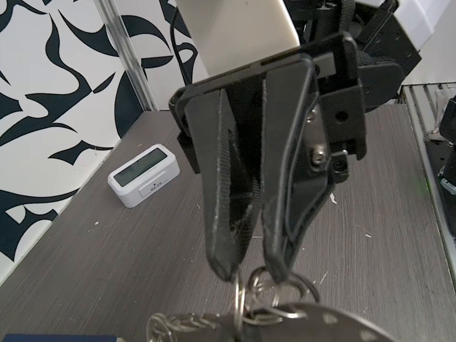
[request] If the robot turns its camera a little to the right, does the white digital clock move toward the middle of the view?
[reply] no
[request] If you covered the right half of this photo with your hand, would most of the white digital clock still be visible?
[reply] yes
